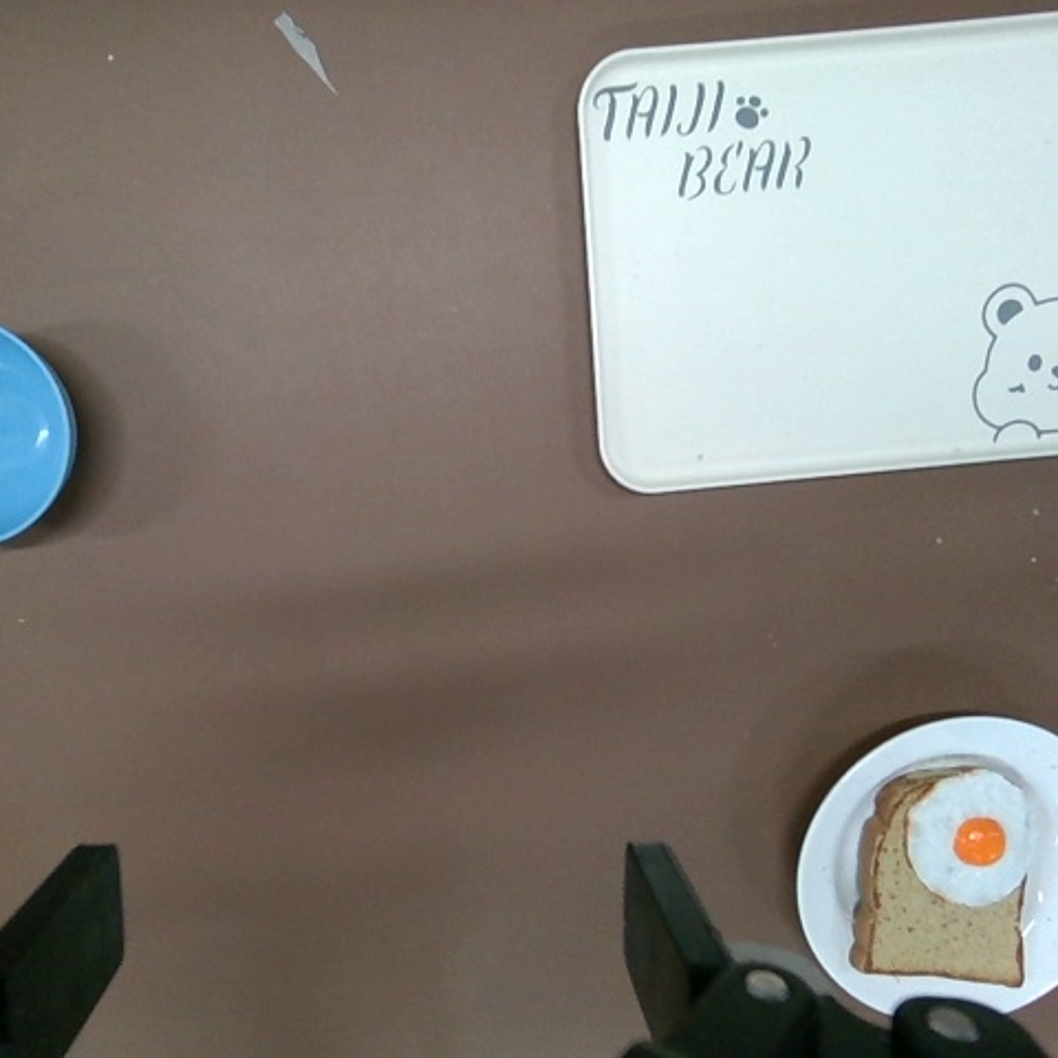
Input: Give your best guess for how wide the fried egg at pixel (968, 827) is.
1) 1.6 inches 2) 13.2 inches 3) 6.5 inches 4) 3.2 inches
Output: 4)
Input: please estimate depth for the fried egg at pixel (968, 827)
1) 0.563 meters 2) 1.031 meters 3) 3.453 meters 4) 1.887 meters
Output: 1)
